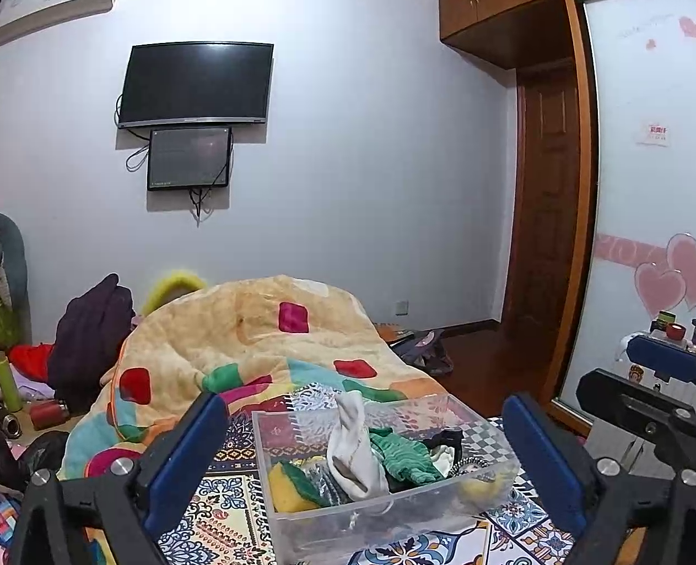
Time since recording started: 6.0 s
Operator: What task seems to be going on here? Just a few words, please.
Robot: Sorting or tidying small clothes
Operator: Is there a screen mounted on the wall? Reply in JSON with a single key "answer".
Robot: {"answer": "yes"}
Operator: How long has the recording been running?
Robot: The recording has been running for 6.0 seconds.
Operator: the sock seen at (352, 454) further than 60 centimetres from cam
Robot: No
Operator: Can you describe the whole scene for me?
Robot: This is a lived-in room with pale walls, a wall-mounted screen and a brown wooden door. A colourful blanket is heaped up behind a clear container of small fabric items, which rests on a brightly patterned surface. Dark gripper jaws with blue pads reach in from the sides, and assorted belongings are piled up on the left.
